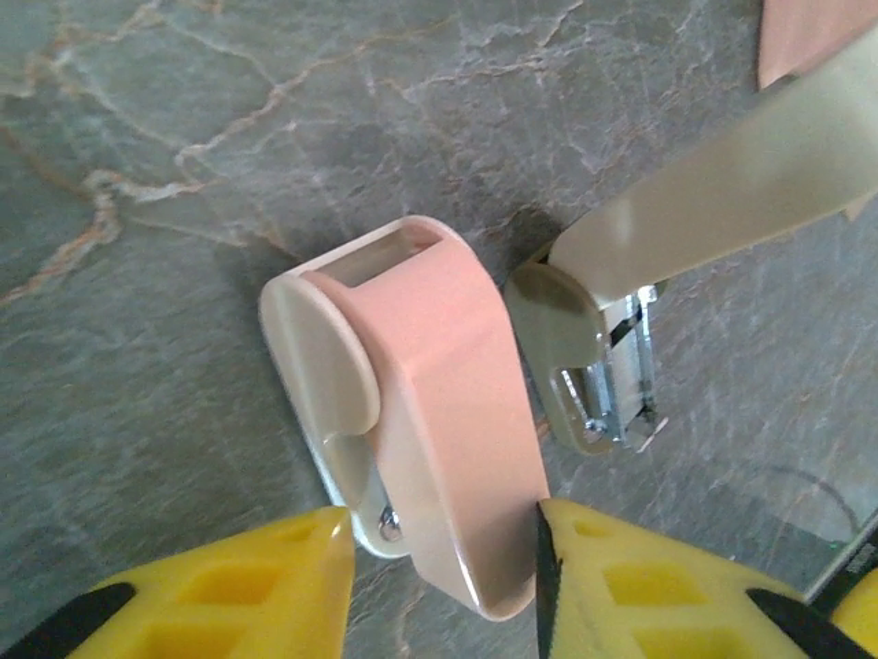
Q: Tell me whether the jaws would still fall short of the metal channel near (618, 391) once pushed 0.76 inches along their axis. (Y/N)
A: Y
Q: Need to know: does aligning with the metal channel near (618, 391) require a leftward move of the jaws? (Y/N)
A: N
Q: In the gripper's camera frame: up or down to point at the pink cover near (446, 398)? Tell me briefly.
A: Up in the wrist-cam view.
Q: From the camera, how far is the pink cover near (446, 398) (inches)? Tell me briefly.
A: Depth: 2.8 inches.
